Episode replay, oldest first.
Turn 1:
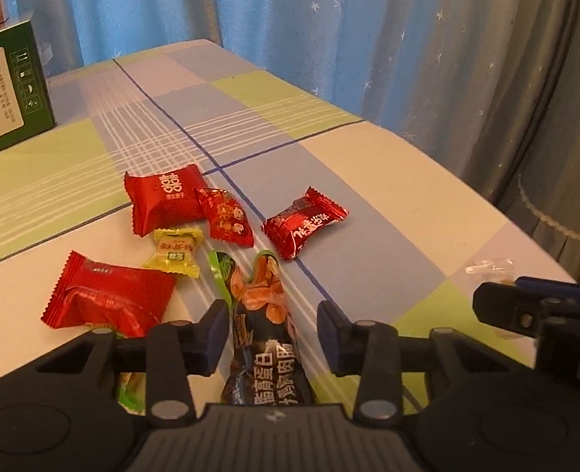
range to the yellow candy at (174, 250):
0.20 m
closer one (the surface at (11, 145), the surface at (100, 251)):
The surface at (100, 251)
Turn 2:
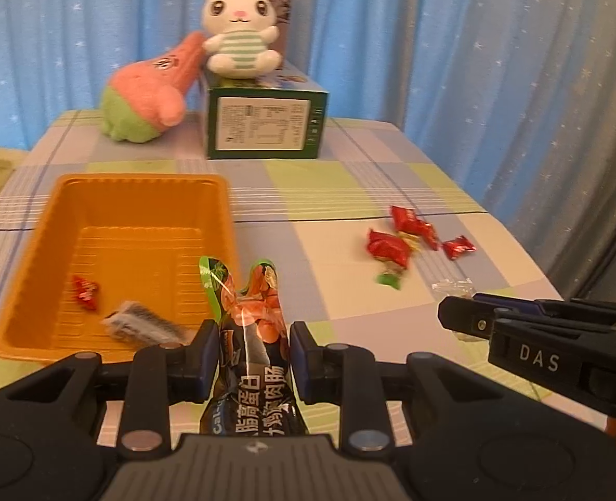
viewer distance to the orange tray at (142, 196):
0.45 m
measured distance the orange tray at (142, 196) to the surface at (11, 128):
0.99 m
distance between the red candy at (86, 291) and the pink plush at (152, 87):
0.41 m
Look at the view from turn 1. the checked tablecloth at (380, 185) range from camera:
0.28 m
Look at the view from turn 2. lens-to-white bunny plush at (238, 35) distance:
0.56 m
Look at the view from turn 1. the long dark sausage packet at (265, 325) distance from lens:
0.16 m
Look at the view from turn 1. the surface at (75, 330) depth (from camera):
0.17 m
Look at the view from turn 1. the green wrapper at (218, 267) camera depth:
0.19 m
